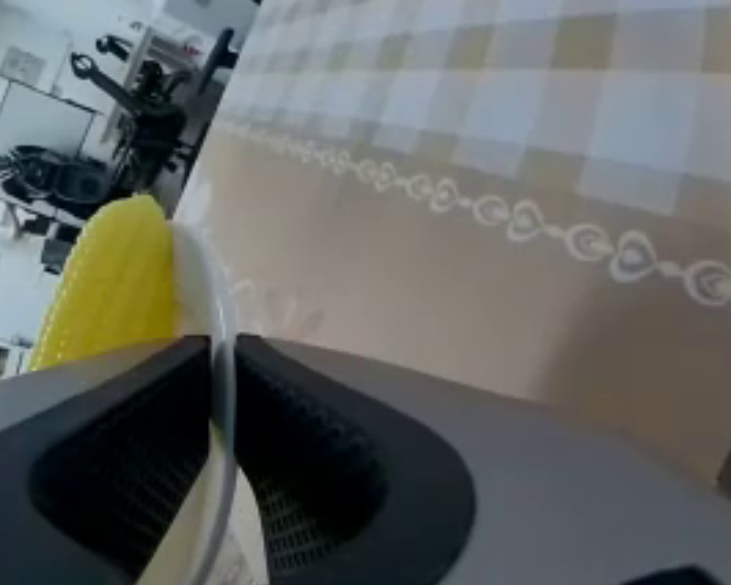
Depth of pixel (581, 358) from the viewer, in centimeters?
17.0 centimeters
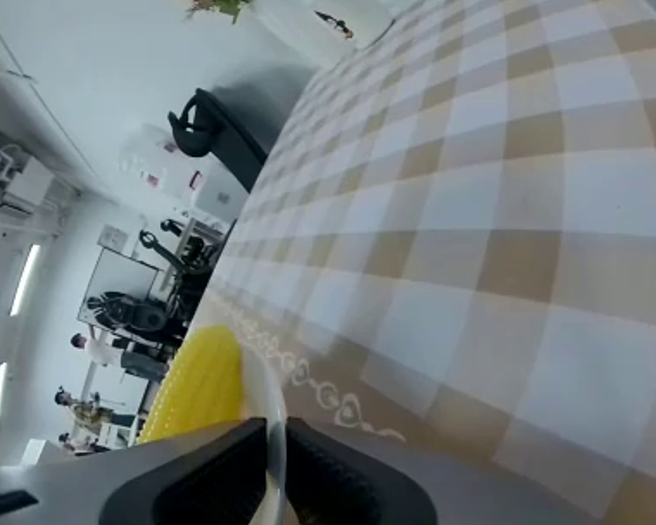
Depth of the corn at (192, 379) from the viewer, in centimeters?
11.0 centimeters
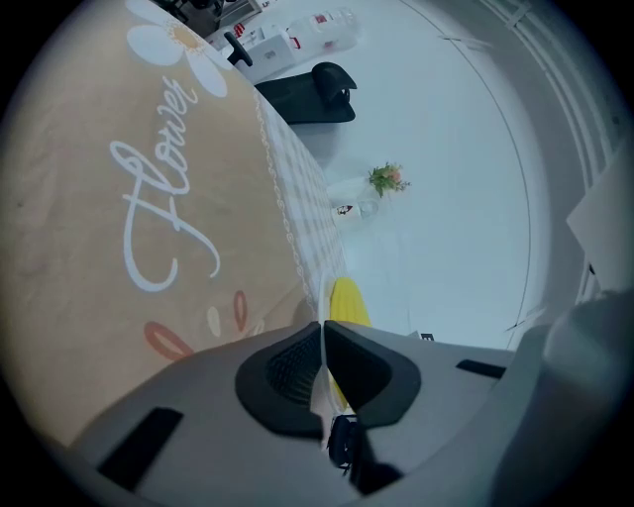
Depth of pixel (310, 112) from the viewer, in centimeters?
58.5 centimeters
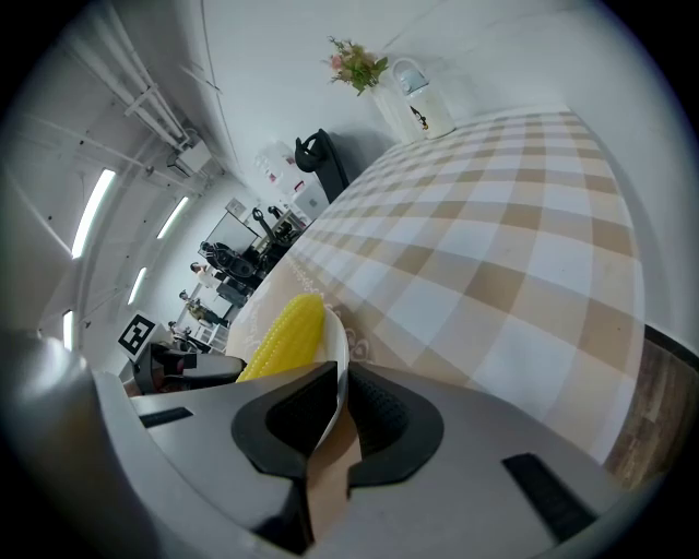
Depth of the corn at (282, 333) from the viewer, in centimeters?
12.8 centimeters
